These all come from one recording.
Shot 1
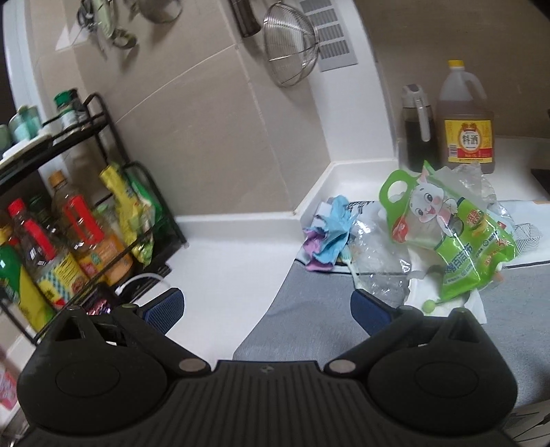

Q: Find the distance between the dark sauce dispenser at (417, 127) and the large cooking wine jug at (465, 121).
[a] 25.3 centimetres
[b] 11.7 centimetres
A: b
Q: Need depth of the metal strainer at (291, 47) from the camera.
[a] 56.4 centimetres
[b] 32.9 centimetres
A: b
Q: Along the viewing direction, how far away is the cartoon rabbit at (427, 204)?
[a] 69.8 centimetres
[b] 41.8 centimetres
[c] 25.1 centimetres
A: c
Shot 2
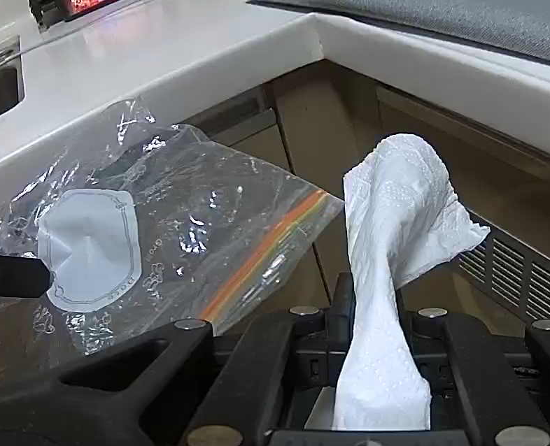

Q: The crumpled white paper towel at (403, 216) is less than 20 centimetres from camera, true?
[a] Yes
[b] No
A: a
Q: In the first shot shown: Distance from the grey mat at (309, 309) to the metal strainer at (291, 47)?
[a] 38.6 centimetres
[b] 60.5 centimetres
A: a
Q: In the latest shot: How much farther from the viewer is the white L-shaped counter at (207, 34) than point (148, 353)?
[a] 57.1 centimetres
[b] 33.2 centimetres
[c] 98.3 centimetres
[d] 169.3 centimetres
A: b
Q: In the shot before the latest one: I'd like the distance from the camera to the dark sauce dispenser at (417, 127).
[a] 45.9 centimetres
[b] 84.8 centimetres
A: a
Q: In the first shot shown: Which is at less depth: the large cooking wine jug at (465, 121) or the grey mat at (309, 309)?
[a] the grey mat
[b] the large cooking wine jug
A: a
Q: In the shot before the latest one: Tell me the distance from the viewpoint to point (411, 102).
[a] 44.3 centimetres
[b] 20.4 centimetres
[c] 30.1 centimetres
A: a
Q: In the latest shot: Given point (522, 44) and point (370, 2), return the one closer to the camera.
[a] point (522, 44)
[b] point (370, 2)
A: a
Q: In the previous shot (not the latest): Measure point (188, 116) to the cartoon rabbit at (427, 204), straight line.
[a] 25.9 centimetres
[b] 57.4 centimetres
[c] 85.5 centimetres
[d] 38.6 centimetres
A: d
